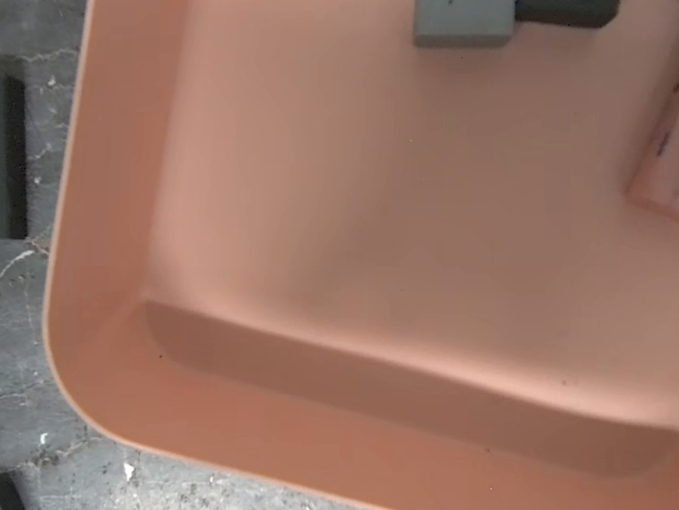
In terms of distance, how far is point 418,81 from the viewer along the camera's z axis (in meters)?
0.16

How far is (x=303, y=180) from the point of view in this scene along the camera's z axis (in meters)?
0.16

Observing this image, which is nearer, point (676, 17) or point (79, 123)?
point (79, 123)

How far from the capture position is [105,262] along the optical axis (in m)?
0.14

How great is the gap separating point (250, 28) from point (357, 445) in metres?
0.12

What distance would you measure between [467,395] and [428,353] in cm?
1.7

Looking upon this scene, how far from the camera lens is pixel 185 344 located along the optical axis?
165 millimetres

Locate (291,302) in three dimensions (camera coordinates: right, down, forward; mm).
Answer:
(-15, 14, 165)

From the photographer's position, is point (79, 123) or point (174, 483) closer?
point (79, 123)

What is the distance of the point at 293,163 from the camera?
164 millimetres

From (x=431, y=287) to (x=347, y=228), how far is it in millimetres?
30

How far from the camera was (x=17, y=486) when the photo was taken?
0.17 meters

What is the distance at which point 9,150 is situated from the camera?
0.532 feet

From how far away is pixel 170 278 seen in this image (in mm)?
165

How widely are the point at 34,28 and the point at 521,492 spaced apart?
0.635 ft

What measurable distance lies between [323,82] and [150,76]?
0.156 feet

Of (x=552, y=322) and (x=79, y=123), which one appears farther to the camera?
(x=552, y=322)

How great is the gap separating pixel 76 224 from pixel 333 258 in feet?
0.23

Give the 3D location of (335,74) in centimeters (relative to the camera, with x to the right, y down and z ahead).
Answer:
(-0.2, -4.7, 16.3)

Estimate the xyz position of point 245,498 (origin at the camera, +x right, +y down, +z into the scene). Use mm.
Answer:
(-32, 75, 168)

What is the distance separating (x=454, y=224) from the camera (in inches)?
6.41
